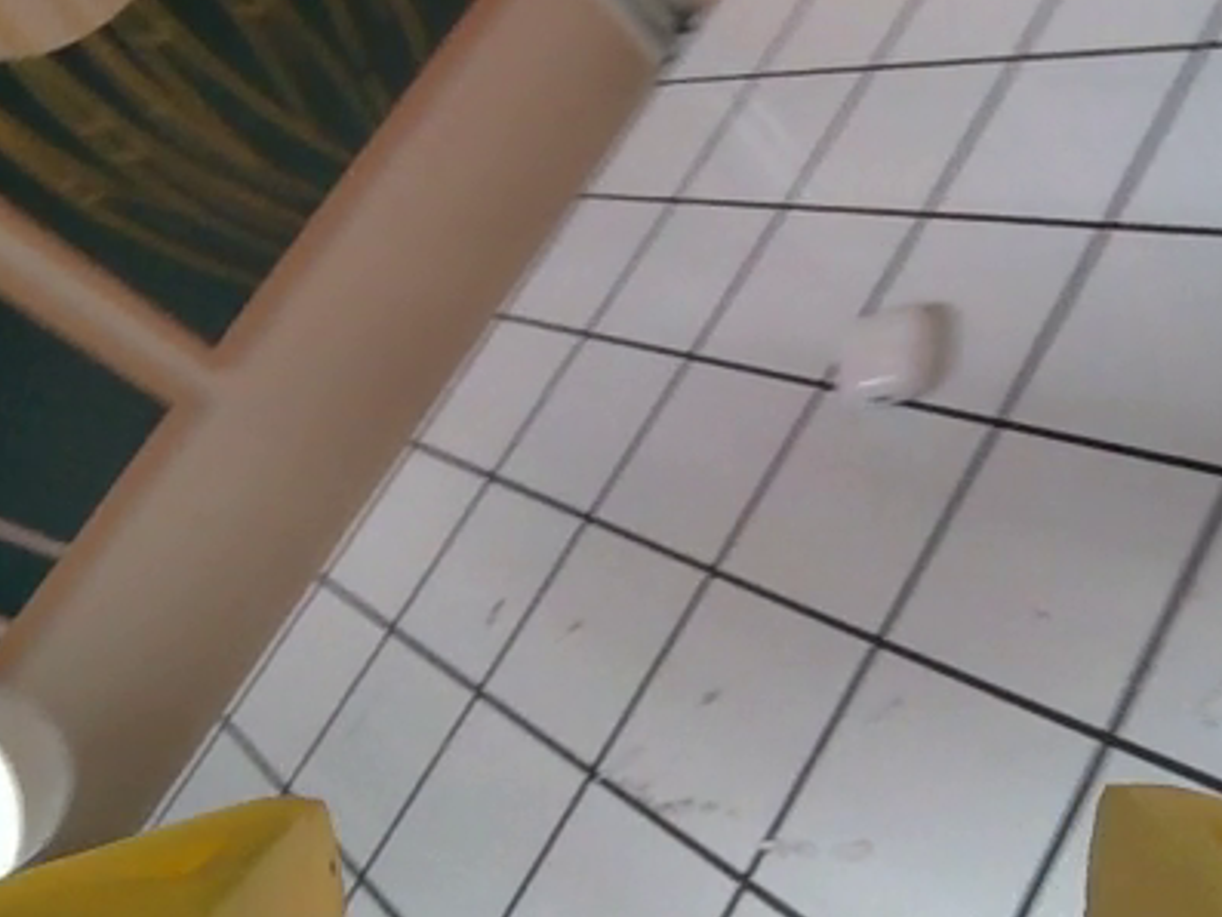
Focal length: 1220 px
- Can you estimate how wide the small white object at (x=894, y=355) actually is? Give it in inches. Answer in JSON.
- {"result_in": 1.9}
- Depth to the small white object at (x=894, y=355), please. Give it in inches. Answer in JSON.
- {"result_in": 20.9}
